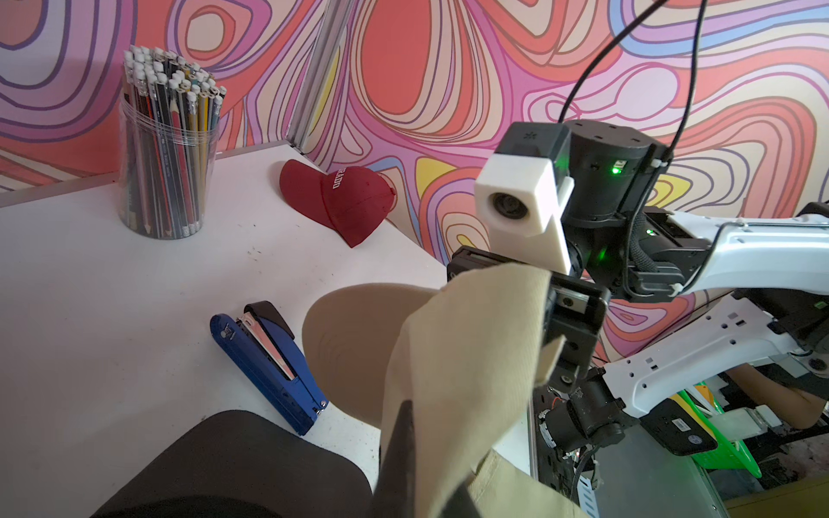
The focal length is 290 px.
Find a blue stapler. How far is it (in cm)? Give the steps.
Location: (254, 339)
Edge pixels: (240, 318), (321, 410)
Size in pixels = √((321 − 240)² + (410 − 318)²) = 123 px
True size ≈ 13.4 cm
Distance from the camera = focal length × true size / size in pixels = 290 × 13.4 / 123 = 31.6 cm
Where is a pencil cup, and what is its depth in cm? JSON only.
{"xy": [168, 155], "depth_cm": 31.1}
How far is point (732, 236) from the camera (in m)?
0.262
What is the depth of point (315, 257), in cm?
49.6
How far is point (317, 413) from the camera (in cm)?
31.0
